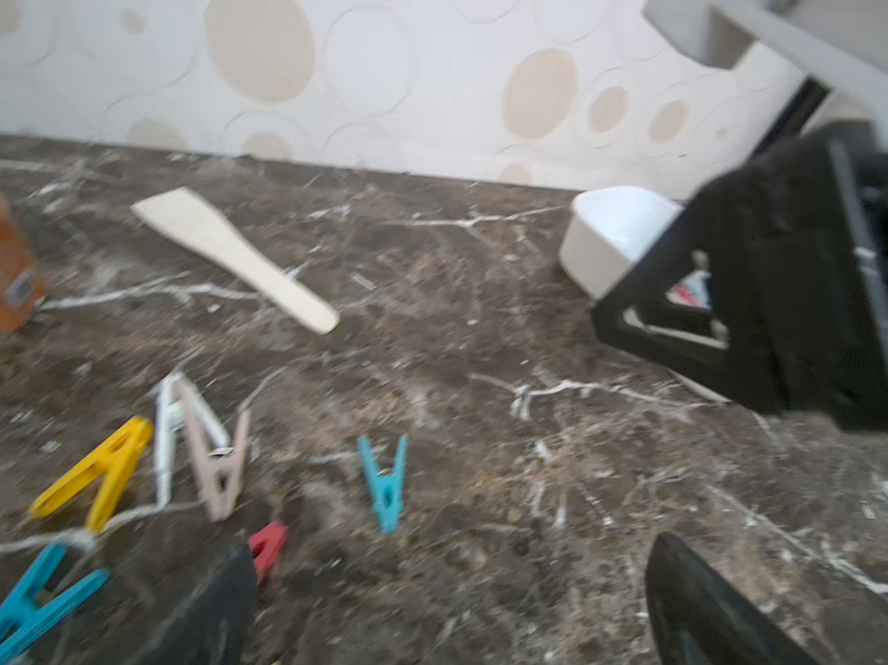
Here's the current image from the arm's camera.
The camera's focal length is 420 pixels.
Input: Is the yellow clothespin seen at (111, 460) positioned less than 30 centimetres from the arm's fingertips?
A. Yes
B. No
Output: A.
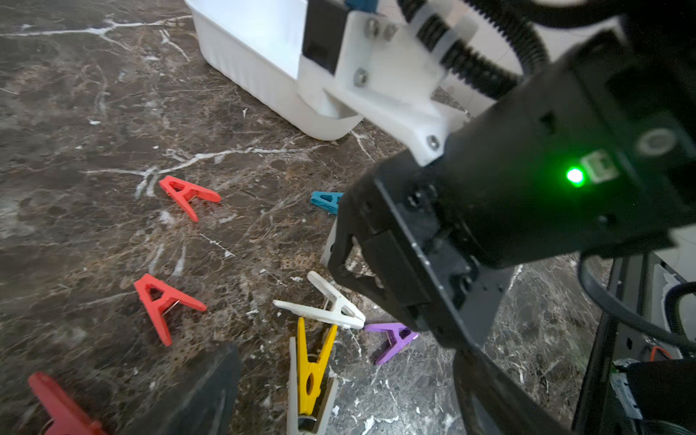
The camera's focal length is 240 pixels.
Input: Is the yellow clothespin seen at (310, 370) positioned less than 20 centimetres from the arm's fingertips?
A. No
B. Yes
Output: B.
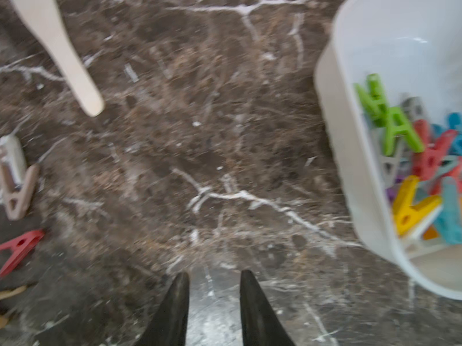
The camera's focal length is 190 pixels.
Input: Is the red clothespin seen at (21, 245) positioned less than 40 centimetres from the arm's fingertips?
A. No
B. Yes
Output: B.
